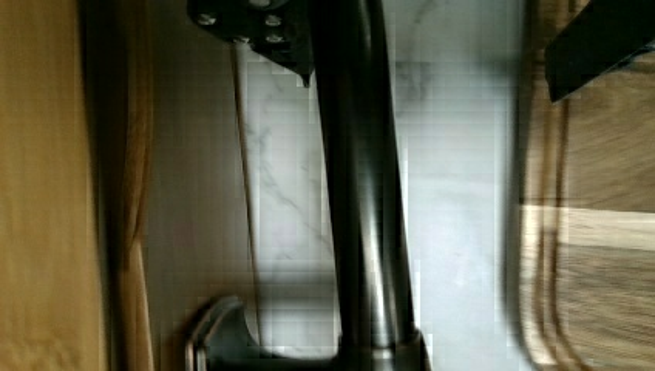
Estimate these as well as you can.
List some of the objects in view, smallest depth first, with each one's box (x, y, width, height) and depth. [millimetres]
wooden cutting board: [0, 0, 107, 371]; 91 mm
wooden cutting board: [519, 0, 136, 369]; 193 mm

